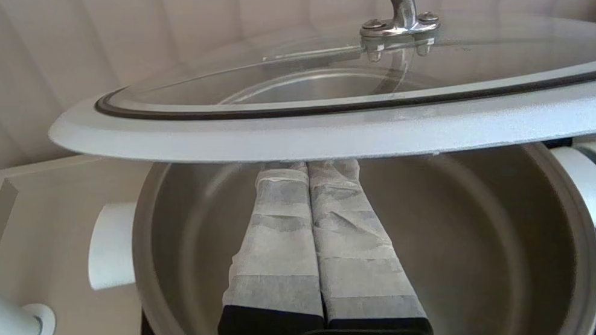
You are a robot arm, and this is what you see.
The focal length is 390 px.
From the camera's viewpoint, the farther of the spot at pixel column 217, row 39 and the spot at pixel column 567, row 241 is the spot at pixel column 217, row 39.
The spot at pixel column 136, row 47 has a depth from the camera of 40.7 centimetres.
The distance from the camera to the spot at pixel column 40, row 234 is 42.2 centimetres.
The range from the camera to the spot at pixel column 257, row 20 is 41.7 centimetres.
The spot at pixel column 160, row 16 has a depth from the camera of 38.9 centimetres.
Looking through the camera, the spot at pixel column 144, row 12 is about 38.2 centimetres away.
